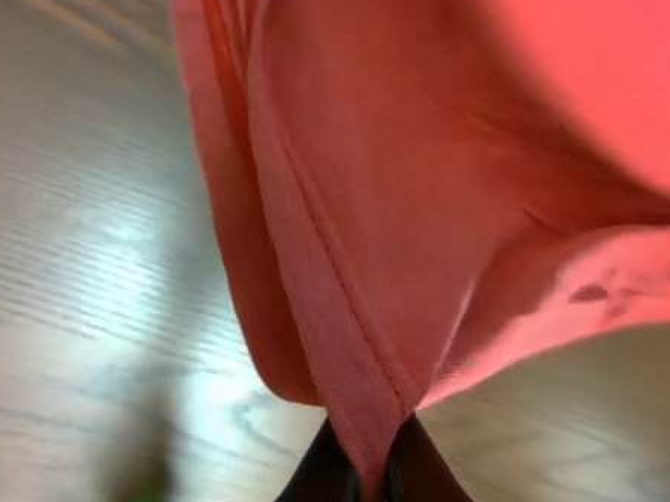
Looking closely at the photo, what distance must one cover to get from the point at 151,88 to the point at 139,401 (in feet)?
0.717

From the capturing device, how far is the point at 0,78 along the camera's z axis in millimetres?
267

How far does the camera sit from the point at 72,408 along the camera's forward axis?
354 millimetres

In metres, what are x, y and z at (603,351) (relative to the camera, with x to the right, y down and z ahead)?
(0.247, 0.093, 0.427)

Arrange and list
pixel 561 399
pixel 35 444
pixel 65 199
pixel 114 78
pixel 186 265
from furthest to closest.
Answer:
pixel 561 399
pixel 35 444
pixel 186 265
pixel 65 199
pixel 114 78

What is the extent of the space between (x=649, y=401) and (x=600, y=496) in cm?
13.2

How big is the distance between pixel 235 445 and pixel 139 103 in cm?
26.5

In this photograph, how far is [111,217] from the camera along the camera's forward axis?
306 mm

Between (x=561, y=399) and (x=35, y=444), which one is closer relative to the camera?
(x=35, y=444)

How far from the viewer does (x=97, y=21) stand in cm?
26.4

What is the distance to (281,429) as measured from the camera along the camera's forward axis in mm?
394

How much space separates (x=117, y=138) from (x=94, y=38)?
0.175 feet

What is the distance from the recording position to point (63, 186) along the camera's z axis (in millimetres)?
294

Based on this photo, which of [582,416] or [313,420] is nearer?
[313,420]

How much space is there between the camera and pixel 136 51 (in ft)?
0.895

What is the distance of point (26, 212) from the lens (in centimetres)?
29.6

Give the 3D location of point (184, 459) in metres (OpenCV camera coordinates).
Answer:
(-0.117, 0.163, 0.389)

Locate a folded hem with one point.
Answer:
(361, 383)
